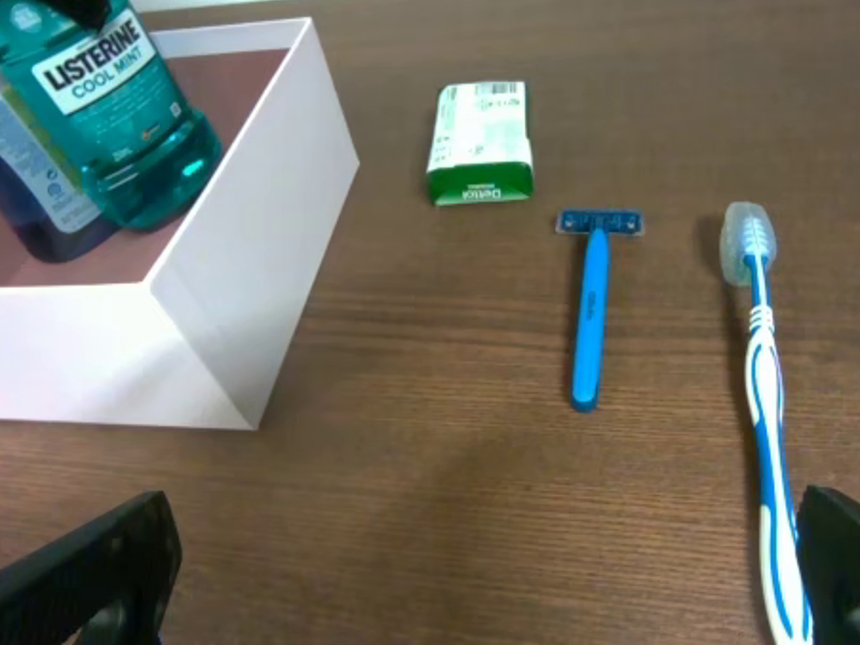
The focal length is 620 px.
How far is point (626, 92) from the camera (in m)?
0.404
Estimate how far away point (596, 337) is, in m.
0.258
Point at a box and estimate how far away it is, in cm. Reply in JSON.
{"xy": [137, 333], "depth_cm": 21.4}
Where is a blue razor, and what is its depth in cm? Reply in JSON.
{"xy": [598, 223], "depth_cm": 31.0}
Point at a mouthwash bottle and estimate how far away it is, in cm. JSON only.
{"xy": [40, 14], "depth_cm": 25.7}
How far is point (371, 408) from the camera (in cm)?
26.5
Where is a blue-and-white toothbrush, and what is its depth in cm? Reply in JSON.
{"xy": [750, 244], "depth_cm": 26.8}
